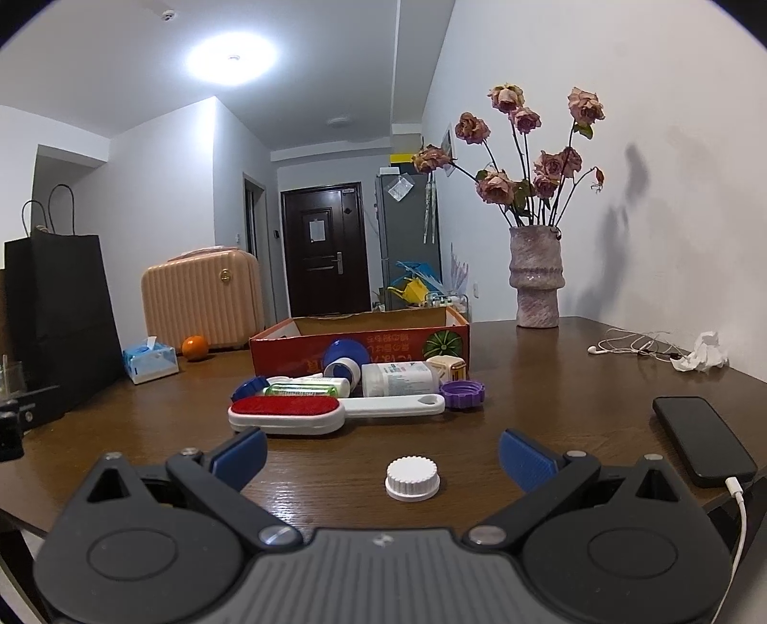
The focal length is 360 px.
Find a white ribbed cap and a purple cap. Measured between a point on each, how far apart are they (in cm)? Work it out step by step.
White ribbed cap: at (413, 478), depth ≈ 24.0 cm
Purple cap: at (463, 393), depth ≈ 38.3 cm
Offset in the image plane ≈ 7.8 cm
Depth offset = 38.3 - 24.0 = 14.3 cm
Total distance = √(offset in the image plane² + depth offset²) = √(7.8² + 14.3²) = 16.3 cm
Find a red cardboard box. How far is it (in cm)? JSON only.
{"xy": [389, 347], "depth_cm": 50.6}
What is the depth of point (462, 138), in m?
0.647
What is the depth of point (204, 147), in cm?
255.5
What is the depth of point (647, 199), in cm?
55.1
